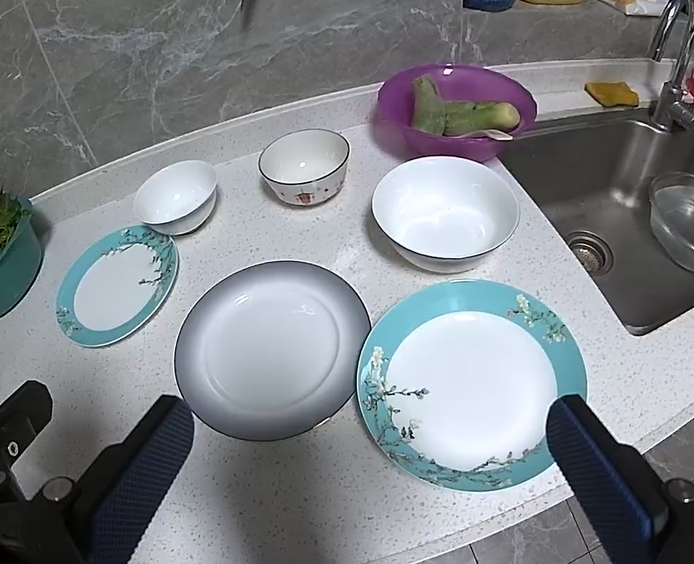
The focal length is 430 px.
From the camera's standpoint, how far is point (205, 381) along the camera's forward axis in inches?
15.30

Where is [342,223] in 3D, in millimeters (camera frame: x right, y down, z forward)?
(-6, -69, 507)

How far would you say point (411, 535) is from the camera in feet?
0.970

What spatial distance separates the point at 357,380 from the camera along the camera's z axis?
0.357 metres

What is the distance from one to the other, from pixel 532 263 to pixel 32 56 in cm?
67.6

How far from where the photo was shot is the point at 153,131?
54.7 cm

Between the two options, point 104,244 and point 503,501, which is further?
point 104,244

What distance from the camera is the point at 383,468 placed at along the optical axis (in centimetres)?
33.3

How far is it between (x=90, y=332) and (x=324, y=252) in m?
0.295

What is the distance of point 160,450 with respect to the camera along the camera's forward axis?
3.75 inches

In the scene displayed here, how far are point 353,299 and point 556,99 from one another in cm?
55.2

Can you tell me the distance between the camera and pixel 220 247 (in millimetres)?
507

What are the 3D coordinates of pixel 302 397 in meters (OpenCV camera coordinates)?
(-0.040, 0.103, 0.373)

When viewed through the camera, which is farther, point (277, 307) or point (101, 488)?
point (277, 307)

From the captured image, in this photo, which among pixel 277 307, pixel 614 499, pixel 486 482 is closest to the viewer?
pixel 614 499

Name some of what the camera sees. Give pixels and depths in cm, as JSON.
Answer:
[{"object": "sink", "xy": [612, 181], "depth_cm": 75.3}, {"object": "large white bowl", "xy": [444, 212], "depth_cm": 50.1}, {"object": "small white bowl", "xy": [176, 196], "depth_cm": 54.4}, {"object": "grey-rimmed plate", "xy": [273, 347], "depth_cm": 40.8}, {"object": "larger teal floral plate", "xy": [472, 382], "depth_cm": 36.5}, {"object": "small teal floral plate", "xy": [118, 284], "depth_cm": 48.5}]

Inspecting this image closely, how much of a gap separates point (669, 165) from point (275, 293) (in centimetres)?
84.4

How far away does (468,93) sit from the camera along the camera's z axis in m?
0.585
